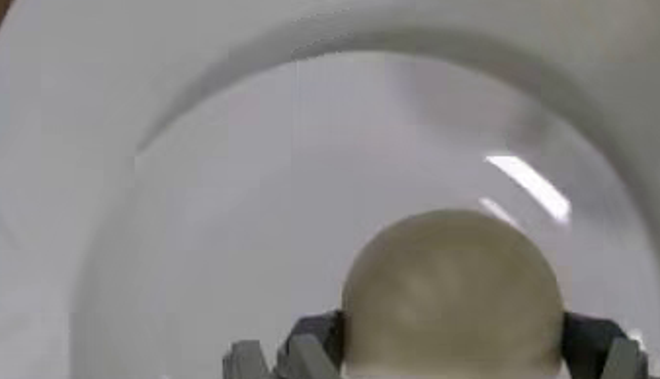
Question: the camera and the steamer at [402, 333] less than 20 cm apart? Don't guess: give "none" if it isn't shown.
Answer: none

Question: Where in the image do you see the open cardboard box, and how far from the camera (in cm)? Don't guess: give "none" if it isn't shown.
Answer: none

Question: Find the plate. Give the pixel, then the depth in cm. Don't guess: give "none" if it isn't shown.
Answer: [204, 301], 36.5 cm

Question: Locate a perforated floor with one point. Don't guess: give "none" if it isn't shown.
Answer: none

